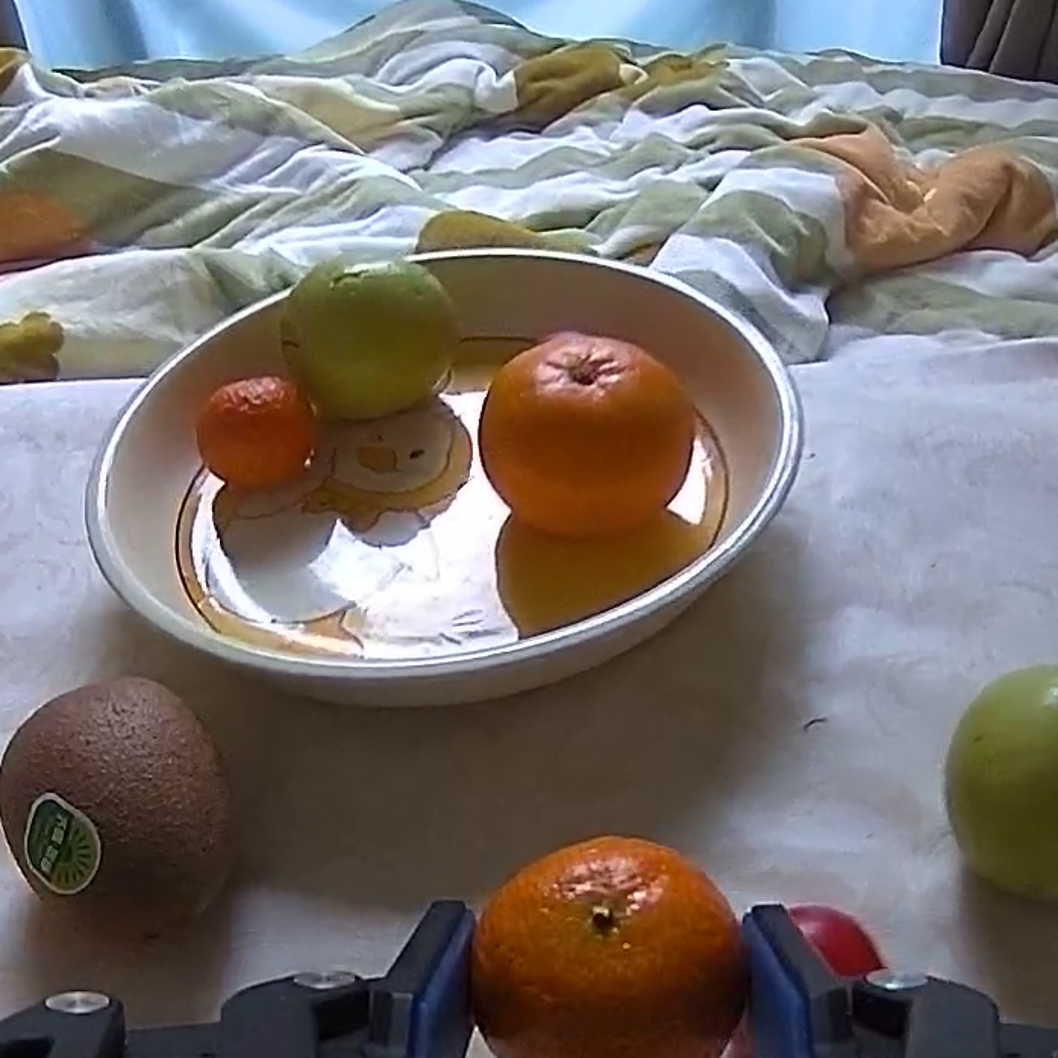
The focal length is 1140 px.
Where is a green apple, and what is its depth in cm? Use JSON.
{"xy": [367, 331], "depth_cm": 32.0}
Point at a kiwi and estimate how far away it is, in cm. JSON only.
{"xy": [117, 808], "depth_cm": 21.1}
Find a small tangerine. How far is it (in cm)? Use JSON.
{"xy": [256, 429], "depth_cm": 30.9}
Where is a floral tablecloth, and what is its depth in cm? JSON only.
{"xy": [966, 520], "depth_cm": 31.5}
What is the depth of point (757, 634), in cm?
28.6
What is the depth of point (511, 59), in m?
1.092
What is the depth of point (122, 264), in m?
0.743
